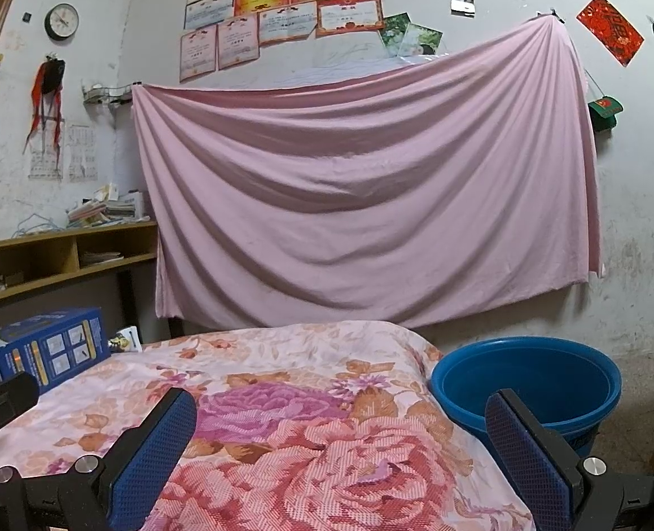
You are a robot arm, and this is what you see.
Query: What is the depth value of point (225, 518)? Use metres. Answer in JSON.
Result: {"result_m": 0.142}
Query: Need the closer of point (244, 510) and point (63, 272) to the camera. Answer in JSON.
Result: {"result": "point (244, 510)"}
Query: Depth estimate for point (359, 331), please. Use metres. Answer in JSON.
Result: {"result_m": 0.497}
